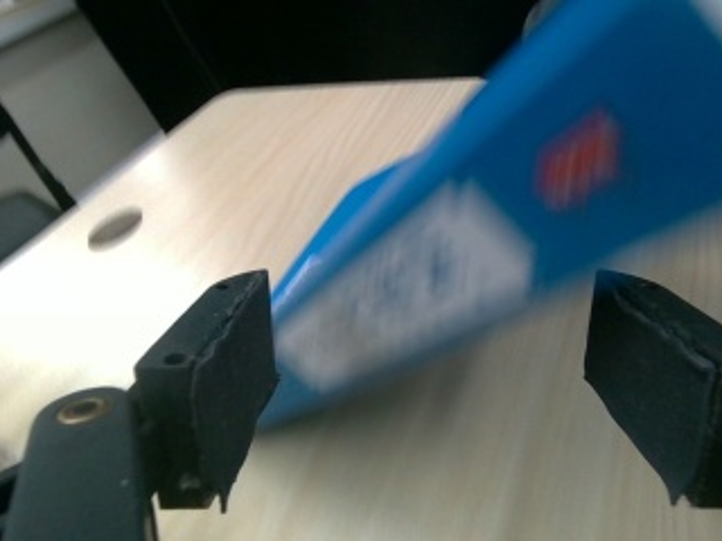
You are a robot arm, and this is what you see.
Determine the additional camera distance of the spot at pixel (434,46) over the spot at pixel (621,494).
It's 0.887 m farther away.
please estimate depth for the spot at pixel (666,506)
The camera is 0.169 m from the spot at pixel (666,506).
Out of the spot at pixel (368,402) and the spot at pixel (610,122), which is closer in?
The closer one is the spot at pixel (610,122).
How far from the camera would you say the spot at pixel (335,39) is?
The depth is 1.162 m.
Let me check the distance from the spot at pixel (632,116) to the spot at pixel (335,39).
Straight line: 1.210 m.
Quick one: depth of the spot at pixel (632,116)?
The depth is 0.077 m.
The spot at pixel (368,402) to the spot at pixel (621,494), how far?
It comes to 0.112 m.
